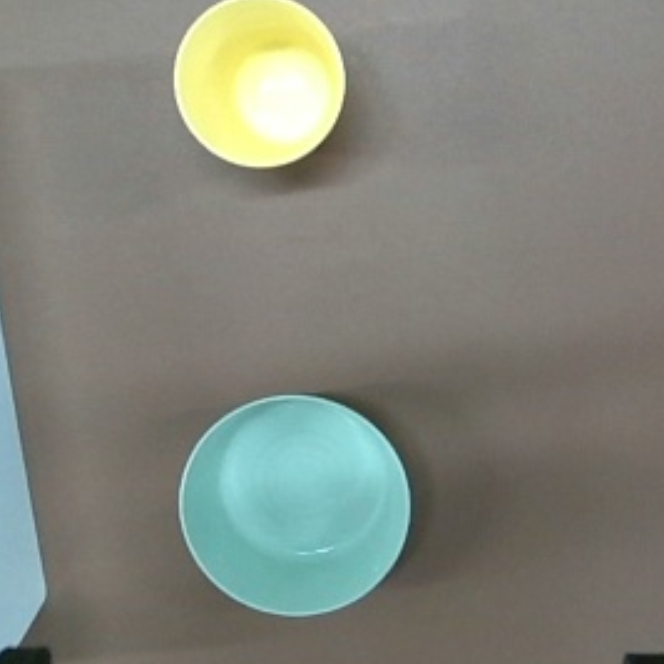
Q: 2.7 inches wide hole, the bowl at column 292, row 486 pass or not
Answer in JSON.
A: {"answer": false}
Q: what depth is the bowl at column 292, row 486 at
Measure in inches. Answer in JSON.
A: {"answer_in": 20.9}
